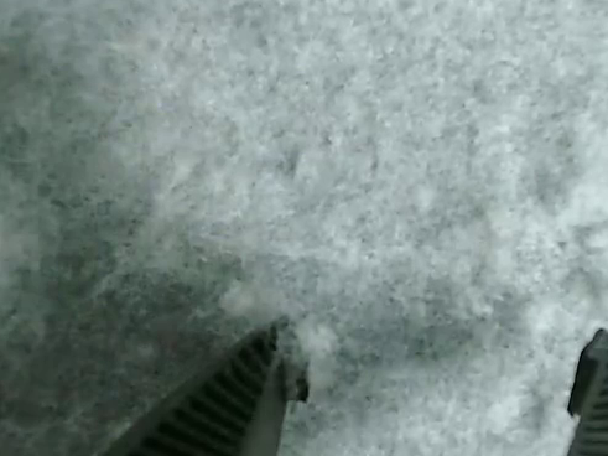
distance from camera to point (546, 32)?
5.7 inches
What is the direct line distance between point (601, 320) and point (0, 388)?
5.8 inches
How far would I have to move to get from point (78, 418) to point (546, 32) in a straight line?
6.0 inches
So how far away from us is point (0, 388) in this picture?
5.5 inches
How far back from the lens is point (368, 342)?
5.4 inches
Where along the depth axis is point (78, 418), counting from the camera?
5.4 inches
